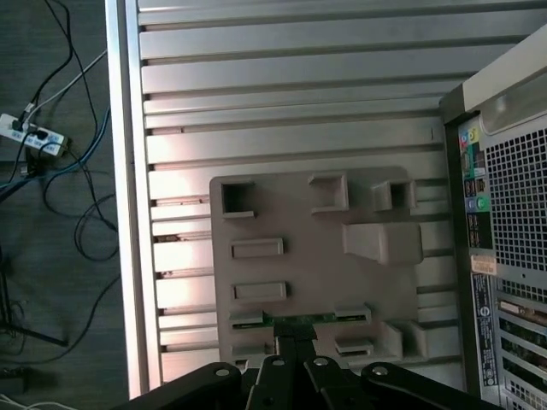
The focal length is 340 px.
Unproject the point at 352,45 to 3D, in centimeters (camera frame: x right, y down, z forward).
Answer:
(9.1, -18.7, 38.2)

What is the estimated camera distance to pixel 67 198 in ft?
3.870

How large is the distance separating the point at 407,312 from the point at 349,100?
0.243m

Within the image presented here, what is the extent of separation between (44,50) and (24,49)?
6.8cm

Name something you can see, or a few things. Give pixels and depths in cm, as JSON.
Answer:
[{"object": "grey plastic holder", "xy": [291, 214], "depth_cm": 36.6}]

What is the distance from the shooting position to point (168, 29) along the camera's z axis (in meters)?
0.380

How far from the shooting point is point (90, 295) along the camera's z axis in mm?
1171

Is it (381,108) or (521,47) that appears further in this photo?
(381,108)

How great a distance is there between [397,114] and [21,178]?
1246mm

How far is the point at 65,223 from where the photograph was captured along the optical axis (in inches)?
46.30

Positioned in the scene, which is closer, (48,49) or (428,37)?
(428,37)

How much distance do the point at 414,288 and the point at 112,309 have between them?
3.627 ft

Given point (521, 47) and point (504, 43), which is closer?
point (521, 47)

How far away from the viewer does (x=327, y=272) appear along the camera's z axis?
1.196ft

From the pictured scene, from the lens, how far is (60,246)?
3.847 feet

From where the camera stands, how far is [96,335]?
3.833ft

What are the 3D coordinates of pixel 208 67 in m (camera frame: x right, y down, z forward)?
(-0.071, -0.159, 0.378)

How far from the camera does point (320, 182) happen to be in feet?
1.181
